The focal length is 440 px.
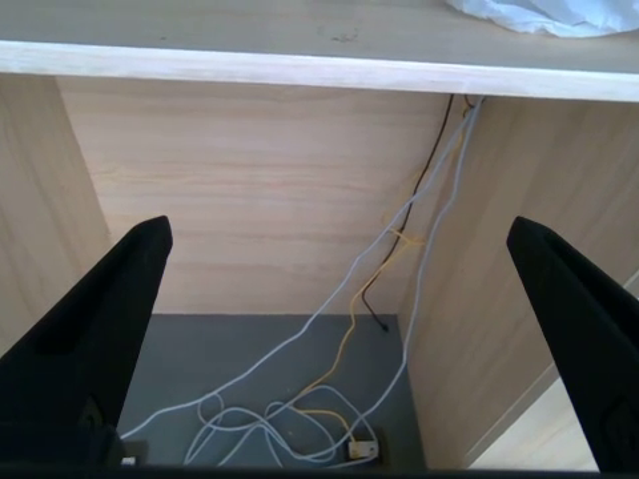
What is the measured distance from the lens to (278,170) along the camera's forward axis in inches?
36.58

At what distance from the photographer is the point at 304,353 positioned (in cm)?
118.9

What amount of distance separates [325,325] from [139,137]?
68.9cm

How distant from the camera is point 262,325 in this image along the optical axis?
1.238m

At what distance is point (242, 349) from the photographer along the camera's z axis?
46.93 inches

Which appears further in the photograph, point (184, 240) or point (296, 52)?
point (184, 240)

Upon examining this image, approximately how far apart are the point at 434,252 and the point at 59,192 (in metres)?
0.759

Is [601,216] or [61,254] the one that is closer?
[601,216]

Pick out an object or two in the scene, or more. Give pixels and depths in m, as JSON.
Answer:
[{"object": "desk", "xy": [152, 53], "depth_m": 0.226}]

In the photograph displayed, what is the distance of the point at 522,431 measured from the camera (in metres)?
0.715

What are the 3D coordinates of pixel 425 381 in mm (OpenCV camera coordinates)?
(255, 340, 1060)

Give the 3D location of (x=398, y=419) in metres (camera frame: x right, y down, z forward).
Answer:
(0.199, 0.448, 1.098)

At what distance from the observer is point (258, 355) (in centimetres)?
117.9

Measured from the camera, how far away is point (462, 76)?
0.793 feet

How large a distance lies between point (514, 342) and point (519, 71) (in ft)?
1.802

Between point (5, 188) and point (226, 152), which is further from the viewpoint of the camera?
point (226, 152)

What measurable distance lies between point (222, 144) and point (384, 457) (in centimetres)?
79.5

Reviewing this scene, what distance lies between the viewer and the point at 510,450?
30.45 inches
